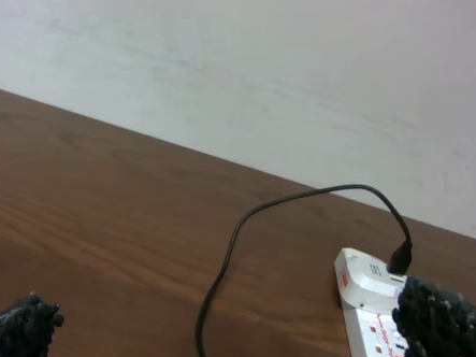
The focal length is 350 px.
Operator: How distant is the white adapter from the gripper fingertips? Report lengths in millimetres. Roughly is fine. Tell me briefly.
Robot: 270 mm from the fingertips.
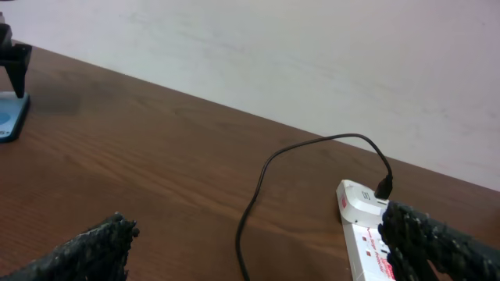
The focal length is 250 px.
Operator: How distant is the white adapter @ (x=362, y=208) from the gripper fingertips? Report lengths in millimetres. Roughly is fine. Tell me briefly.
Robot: 270 mm from the fingertips.
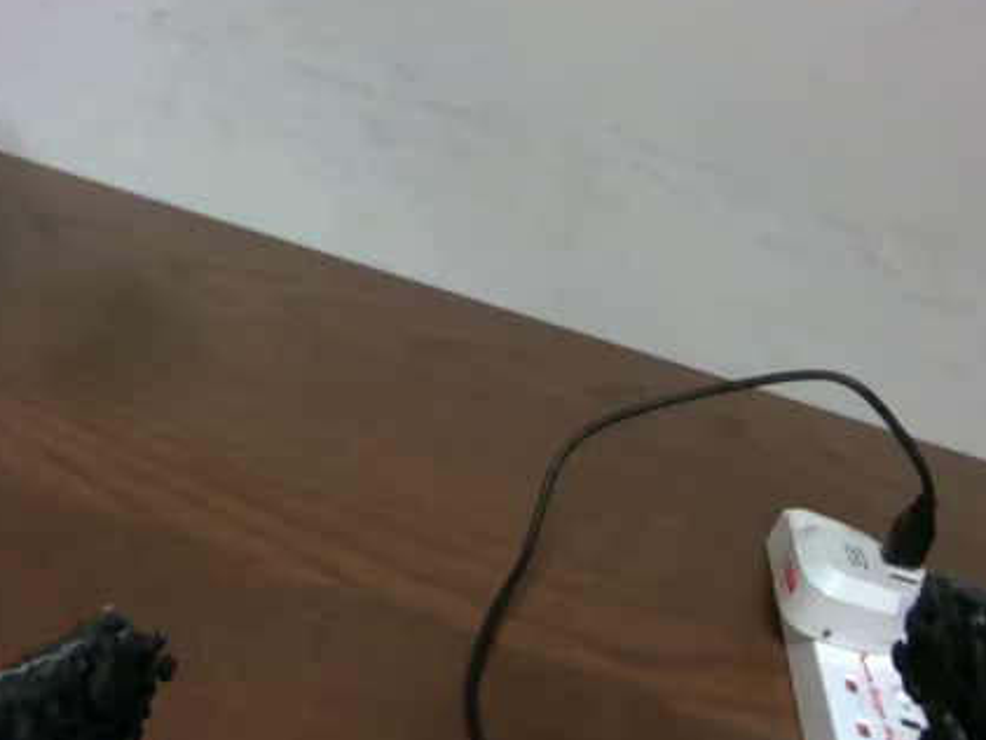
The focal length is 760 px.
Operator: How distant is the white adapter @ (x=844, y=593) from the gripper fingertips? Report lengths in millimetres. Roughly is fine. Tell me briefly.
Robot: 270 mm from the fingertips.
